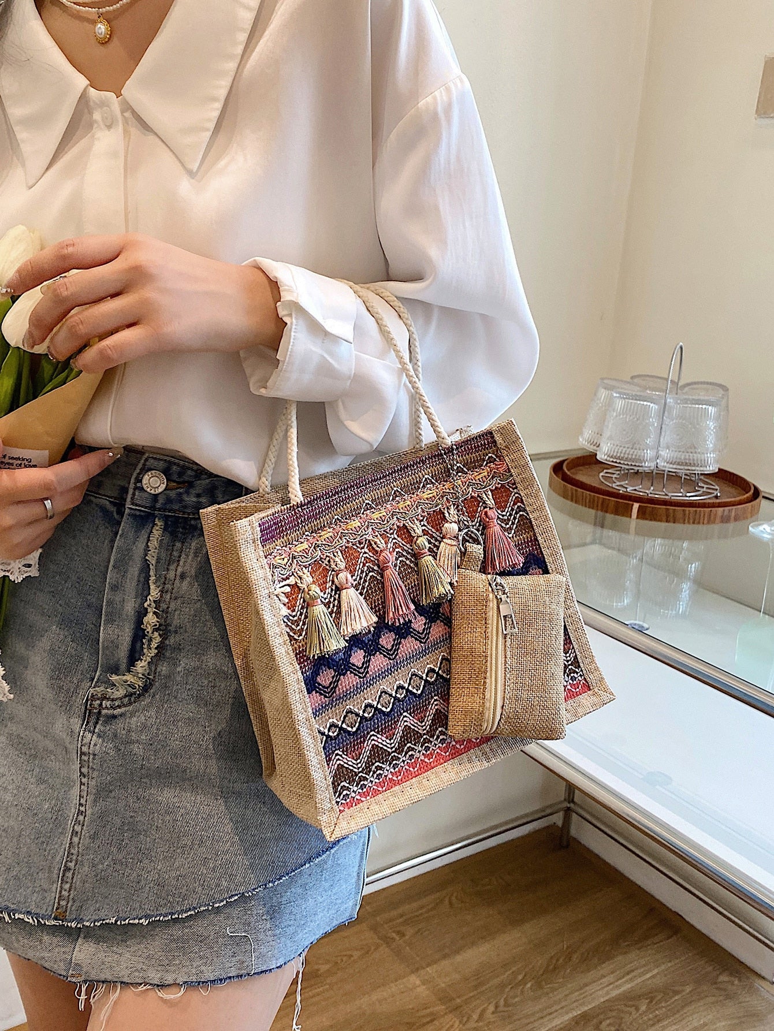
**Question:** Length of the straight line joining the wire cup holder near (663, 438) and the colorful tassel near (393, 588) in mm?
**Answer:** approx 971 millimeters

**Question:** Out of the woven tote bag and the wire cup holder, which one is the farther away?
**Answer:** It would be the wire cup holder.

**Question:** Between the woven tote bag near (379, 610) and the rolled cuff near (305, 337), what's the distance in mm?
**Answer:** It's about 230 millimeters.

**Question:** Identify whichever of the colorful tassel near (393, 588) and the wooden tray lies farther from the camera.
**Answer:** The wooden tray, by depth.

